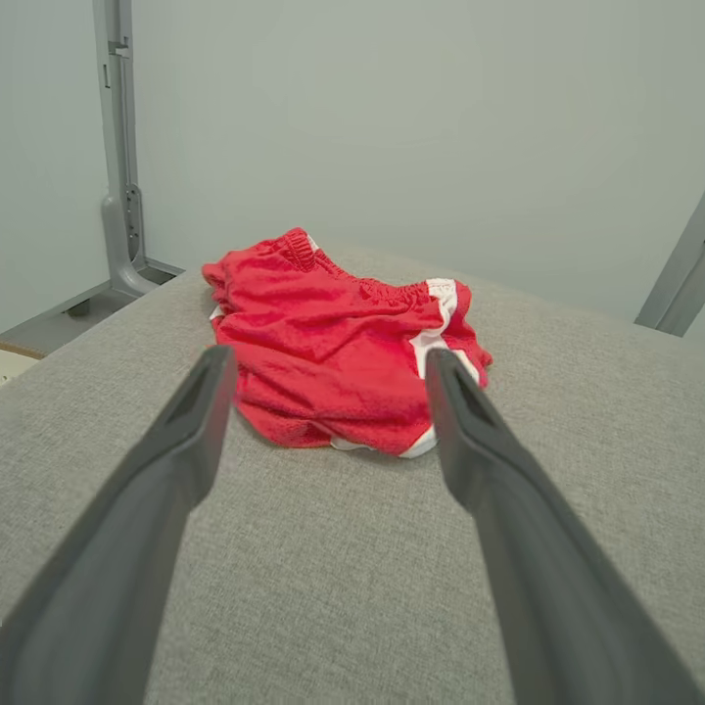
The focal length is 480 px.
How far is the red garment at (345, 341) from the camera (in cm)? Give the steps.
Physical size ≈ 18.7 cm
Edge pixels: (215, 330), (489, 354)
Apparent size = √((489 - 215)² + (354 - 330)²) = 275 px
Depth = focal length · physical size / apparent size = 480 · 18.7 / 275 = 32.6 cm
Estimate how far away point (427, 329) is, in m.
0.34
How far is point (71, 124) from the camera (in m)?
0.76
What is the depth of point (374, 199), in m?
0.82
